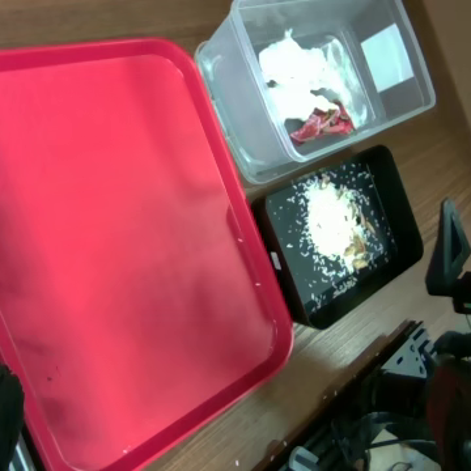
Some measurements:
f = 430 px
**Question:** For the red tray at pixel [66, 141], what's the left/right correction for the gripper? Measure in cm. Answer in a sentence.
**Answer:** The off-center distance of the red tray from the gripper centerline is 16 cm to the left.

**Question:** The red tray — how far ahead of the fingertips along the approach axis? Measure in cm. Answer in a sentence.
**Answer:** In the pointing direction, the distance still to close between the jaws and the red tray is 34 cm.

